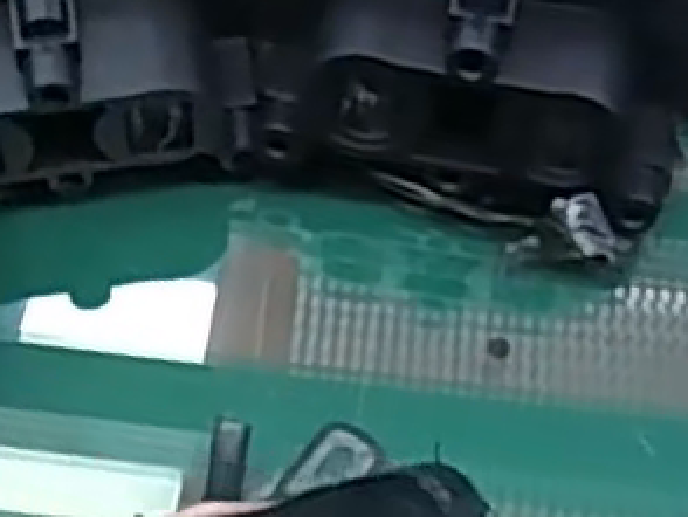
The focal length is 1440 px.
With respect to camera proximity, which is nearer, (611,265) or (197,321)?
(611,265)

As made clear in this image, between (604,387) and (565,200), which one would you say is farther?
(604,387)

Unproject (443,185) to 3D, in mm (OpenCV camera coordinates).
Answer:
(24, -18, 353)

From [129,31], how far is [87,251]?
72mm

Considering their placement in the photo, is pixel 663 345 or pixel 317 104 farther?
pixel 663 345

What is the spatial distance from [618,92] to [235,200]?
10.2 centimetres

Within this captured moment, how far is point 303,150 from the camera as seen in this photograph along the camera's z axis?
35.4cm

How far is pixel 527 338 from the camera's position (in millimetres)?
724

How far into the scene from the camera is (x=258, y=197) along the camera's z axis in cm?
37.8

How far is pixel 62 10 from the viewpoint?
33.0 cm

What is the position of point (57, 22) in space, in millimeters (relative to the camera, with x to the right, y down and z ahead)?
(-66, -55, 328)

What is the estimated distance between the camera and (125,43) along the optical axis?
0.340 meters

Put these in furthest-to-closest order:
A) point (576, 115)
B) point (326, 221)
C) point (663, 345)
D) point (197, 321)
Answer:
point (197, 321)
point (663, 345)
point (326, 221)
point (576, 115)

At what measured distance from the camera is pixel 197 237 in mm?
389

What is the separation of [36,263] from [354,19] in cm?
11.1

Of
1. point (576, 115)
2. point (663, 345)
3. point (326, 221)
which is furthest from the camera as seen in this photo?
point (663, 345)

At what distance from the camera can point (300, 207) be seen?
0.379 meters

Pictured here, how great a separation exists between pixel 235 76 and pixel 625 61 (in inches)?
3.85

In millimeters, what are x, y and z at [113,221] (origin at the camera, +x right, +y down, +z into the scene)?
(-62, -10, 381)

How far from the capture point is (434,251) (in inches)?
14.89

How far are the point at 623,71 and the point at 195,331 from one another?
511 mm

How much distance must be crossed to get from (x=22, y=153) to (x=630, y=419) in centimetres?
47.8

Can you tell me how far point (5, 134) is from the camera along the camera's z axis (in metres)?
0.340
